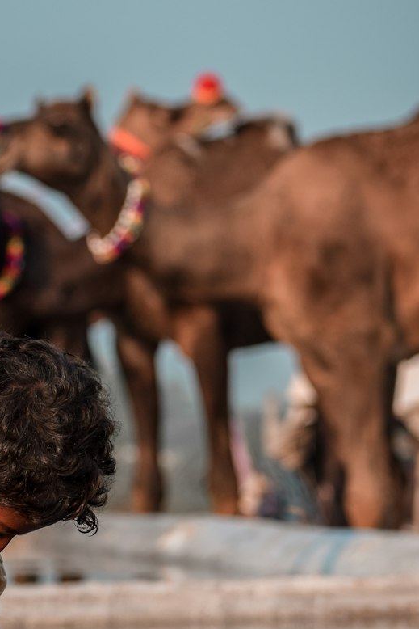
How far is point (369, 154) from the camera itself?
15.7 m

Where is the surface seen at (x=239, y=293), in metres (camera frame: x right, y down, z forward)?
(0.24, -0.17, 16.10)

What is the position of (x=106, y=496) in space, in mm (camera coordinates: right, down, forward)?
(-177, 315, 3484)

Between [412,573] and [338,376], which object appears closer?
[412,573]

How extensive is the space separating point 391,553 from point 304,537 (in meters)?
1.77

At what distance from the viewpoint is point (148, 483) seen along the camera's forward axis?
65.2 ft

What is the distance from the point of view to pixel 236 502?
59.6 feet

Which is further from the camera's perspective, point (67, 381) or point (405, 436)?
point (405, 436)

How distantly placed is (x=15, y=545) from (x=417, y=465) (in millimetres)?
3839

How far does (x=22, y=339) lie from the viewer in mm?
3329

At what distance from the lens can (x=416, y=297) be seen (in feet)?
50.4

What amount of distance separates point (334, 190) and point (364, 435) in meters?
1.91

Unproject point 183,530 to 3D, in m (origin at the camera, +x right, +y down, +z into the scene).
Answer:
(-0.20, 1.65, 15.42)

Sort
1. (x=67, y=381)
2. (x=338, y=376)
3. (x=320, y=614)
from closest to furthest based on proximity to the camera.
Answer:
1. (x=67, y=381)
2. (x=320, y=614)
3. (x=338, y=376)

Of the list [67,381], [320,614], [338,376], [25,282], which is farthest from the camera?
[25,282]

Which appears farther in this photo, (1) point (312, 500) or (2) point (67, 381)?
(1) point (312, 500)

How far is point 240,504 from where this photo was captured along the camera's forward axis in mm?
18139

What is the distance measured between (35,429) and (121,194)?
12468mm

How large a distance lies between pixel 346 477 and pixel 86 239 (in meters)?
3.00

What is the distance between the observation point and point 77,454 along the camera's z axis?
3.21 meters

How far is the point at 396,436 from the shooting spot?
21.6 m

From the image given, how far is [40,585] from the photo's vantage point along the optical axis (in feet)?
31.6

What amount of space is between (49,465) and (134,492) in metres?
17.3
